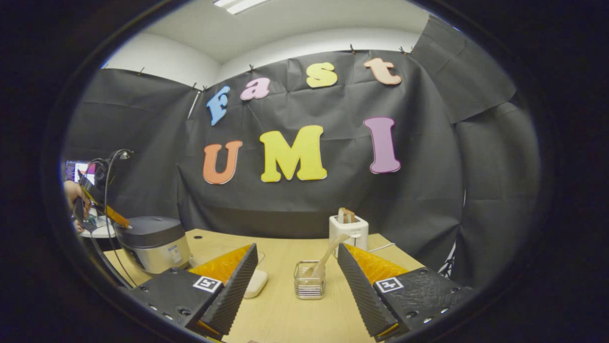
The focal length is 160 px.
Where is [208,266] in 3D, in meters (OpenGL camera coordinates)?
(-0.067, -0.074, -0.081)

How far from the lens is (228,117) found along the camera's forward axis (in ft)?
3.42

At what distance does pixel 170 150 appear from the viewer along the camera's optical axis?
935 mm

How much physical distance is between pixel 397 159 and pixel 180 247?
0.94m

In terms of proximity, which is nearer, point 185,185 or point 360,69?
point 360,69

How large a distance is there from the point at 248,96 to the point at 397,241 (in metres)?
1.37

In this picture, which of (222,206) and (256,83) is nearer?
(222,206)

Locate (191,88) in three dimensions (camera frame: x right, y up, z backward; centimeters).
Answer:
(-106.4, 95.7, -111.0)

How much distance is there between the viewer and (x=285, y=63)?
1020 mm

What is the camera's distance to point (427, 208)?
0.62 m

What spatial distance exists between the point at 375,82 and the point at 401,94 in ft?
0.56

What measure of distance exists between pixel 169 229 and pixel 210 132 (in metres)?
0.96

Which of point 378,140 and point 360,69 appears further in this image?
point 360,69

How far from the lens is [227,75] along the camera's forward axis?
142.3 cm

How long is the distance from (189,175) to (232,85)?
2.959ft

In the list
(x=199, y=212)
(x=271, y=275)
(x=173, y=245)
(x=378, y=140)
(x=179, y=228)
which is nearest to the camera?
(x=173, y=245)

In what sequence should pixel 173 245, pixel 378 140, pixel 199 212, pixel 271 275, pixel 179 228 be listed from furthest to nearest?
pixel 199 212, pixel 378 140, pixel 271 275, pixel 179 228, pixel 173 245

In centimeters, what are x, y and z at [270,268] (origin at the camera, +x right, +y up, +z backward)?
(-11.5, -37.5, -46.7)

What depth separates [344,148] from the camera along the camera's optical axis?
0.78 metres

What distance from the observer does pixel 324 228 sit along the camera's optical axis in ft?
2.49

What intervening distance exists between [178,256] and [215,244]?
0.40 meters

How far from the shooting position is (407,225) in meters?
0.65

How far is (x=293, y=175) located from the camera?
0.83m
